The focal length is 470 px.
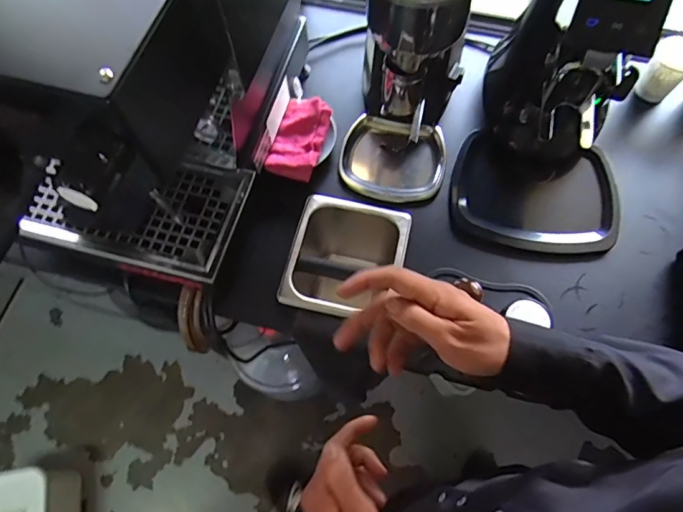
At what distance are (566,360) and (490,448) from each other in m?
1.159

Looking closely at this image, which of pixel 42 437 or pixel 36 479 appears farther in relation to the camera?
pixel 42 437

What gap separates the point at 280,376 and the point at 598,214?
79.5cm

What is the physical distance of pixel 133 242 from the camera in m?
0.588

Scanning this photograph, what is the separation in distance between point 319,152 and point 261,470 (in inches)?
42.01

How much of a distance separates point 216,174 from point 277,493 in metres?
1.083

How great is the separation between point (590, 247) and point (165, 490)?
1.341 meters

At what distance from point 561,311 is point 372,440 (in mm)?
951

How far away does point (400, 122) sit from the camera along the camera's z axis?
0.729m

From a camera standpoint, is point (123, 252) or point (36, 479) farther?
point (36, 479)

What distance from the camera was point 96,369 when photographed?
1.532 meters

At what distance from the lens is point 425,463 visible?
1.415 m

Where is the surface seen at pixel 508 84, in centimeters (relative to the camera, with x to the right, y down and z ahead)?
(23.8, -24.4, 66.2)

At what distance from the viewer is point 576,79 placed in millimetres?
584

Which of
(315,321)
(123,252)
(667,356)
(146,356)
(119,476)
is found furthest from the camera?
(146,356)

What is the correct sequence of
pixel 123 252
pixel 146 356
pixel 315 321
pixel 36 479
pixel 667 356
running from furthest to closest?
pixel 146 356, pixel 36 479, pixel 315 321, pixel 123 252, pixel 667 356

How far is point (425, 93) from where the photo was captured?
668mm

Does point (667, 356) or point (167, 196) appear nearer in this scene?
point (667, 356)

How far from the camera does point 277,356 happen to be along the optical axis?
1153 millimetres

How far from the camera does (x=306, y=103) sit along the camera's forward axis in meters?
0.737

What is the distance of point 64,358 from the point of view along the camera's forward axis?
153.2 cm

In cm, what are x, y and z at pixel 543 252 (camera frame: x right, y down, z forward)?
(29.0, -0.5, 66.6)

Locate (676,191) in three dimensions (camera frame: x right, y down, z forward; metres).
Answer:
(0.516, -0.099, 0.714)
